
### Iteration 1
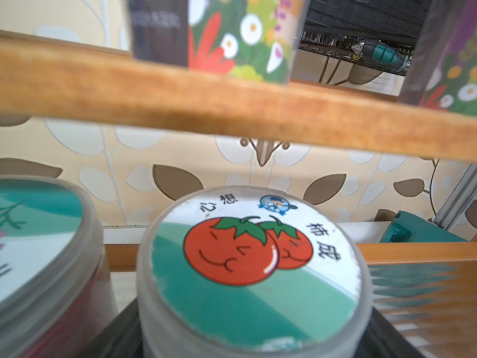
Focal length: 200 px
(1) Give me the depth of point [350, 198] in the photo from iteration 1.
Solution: Around 49.9 cm.

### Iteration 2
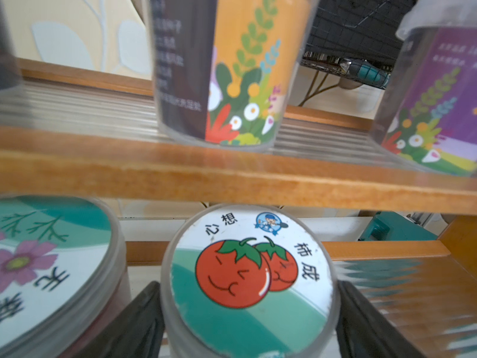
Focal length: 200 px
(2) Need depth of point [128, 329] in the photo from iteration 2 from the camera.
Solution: That's 7.3 cm.
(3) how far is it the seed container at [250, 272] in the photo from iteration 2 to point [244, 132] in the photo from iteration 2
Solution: Close to 5.6 cm.
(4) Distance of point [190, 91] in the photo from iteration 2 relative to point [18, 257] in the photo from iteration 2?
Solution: Around 9.0 cm.
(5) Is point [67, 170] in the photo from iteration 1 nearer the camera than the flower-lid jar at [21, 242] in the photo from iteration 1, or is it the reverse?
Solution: That would be the flower-lid jar at [21, 242] in the photo from iteration 1.
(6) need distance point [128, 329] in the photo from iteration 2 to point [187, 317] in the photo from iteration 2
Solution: About 2.2 cm.
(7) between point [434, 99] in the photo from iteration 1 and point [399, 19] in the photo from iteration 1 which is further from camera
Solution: Point [399, 19] in the photo from iteration 1 lies farther out.
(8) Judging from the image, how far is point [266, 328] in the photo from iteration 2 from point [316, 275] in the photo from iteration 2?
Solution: Around 3.3 cm, point to point.
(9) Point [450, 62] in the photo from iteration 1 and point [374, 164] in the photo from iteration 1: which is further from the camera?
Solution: Point [374, 164] in the photo from iteration 1 is the farther one.
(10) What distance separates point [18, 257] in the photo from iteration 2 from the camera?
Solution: Around 8.3 cm.
